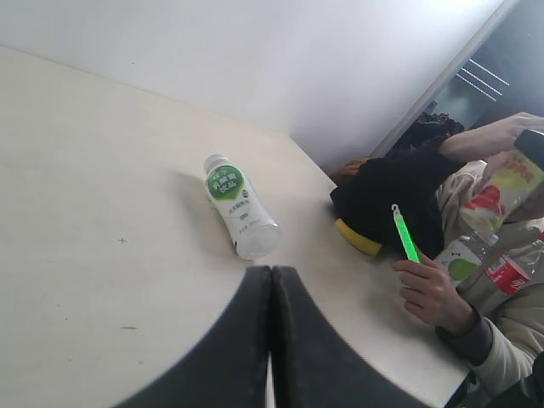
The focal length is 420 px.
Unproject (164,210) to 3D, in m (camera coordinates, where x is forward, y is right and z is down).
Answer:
(0.524, -0.133, 0.032)

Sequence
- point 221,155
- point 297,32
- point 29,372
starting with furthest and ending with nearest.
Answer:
1. point 297,32
2. point 221,155
3. point 29,372

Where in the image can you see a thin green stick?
(405, 232)

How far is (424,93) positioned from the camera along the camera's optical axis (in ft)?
5.015

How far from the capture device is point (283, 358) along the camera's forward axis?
8.2 cm

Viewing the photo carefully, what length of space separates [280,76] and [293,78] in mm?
50

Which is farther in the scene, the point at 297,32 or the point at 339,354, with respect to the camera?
the point at 297,32

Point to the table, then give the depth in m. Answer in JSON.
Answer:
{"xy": [77, 170], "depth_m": 0.485}

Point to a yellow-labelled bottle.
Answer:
(514, 182)

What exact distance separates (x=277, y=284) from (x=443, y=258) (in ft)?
2.499

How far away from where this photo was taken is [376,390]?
63 millimetres

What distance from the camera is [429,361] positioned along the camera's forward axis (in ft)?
2.072

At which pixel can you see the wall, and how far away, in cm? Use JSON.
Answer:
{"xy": [256, 59], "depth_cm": 92.7}

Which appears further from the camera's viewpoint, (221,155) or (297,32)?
(297,32)

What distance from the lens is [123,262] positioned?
16.24 inches

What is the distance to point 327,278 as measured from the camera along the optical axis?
0.646 metres

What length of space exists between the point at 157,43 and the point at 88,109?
0.693ft

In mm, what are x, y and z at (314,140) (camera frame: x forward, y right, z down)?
(1297, 136, -138)

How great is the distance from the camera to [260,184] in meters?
0.785

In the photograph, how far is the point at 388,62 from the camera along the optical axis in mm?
1242

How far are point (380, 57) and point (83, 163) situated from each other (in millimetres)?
945

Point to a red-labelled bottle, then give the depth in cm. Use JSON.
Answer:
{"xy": [514, 274], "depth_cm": 74.8}
